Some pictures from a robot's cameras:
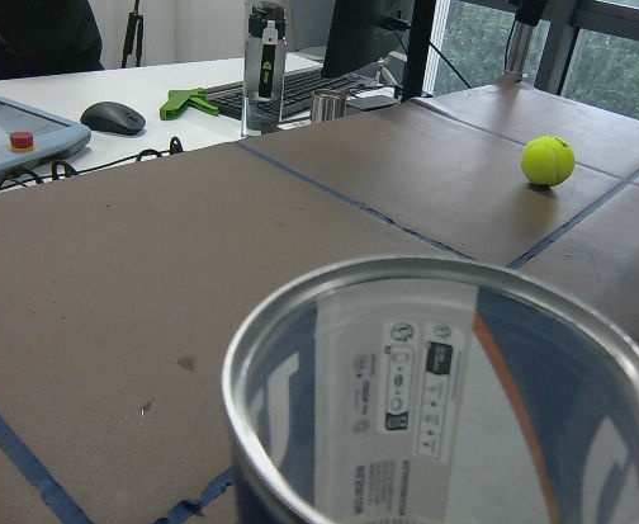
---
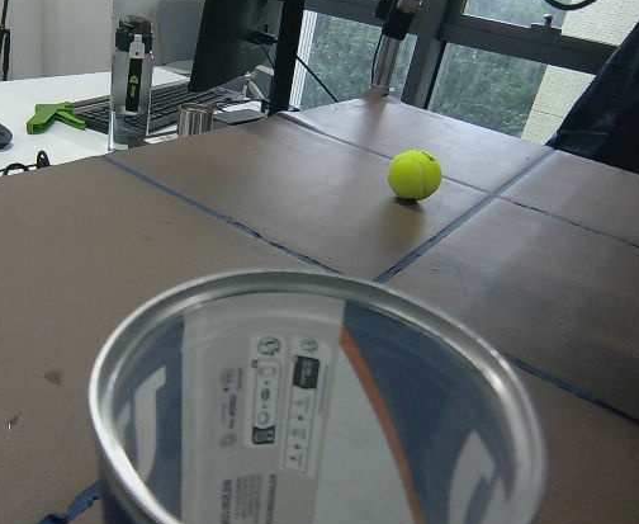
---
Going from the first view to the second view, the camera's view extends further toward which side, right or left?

right

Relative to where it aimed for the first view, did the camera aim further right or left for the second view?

right

